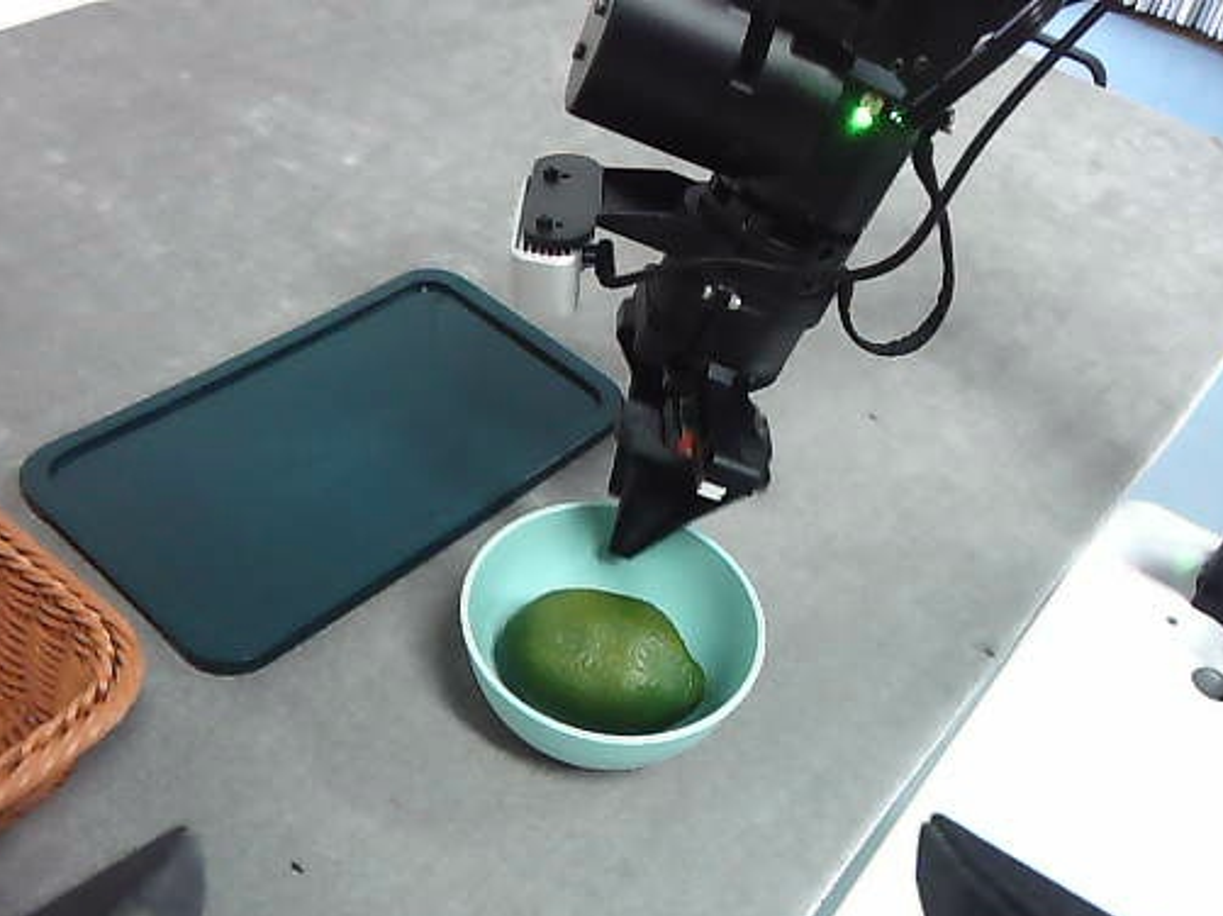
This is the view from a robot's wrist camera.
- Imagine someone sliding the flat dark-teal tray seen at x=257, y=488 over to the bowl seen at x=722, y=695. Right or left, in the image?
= right
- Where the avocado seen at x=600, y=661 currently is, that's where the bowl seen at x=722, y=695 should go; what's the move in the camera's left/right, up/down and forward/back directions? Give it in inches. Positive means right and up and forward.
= (-1.9, 0.6, -0.3)
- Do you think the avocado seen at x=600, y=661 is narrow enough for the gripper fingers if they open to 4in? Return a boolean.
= true
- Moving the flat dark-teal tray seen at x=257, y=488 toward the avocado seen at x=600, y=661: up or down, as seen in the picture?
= down
